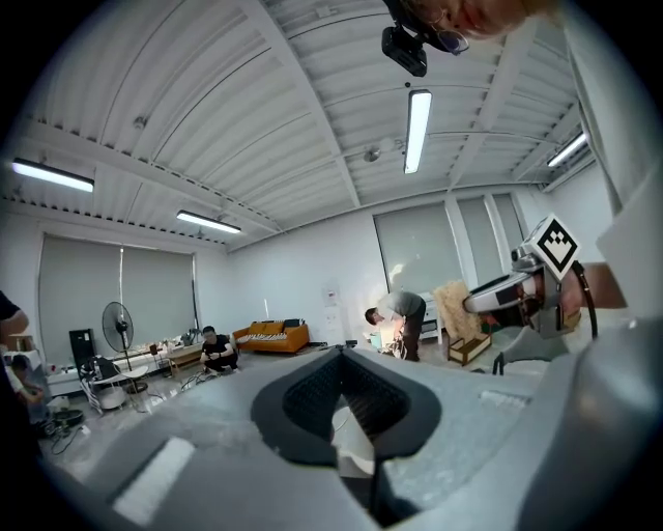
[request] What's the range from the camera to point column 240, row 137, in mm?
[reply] Roughly 1185 mm.
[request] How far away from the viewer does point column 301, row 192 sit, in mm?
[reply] Roughly 2416 mm.
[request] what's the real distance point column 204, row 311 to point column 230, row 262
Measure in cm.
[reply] Roughly 150.9 cm.
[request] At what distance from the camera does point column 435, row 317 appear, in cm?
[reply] Roughly 216.2 cm.
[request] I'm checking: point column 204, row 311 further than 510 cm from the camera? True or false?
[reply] False.
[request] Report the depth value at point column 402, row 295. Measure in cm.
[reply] Roughly 181.6 cm.
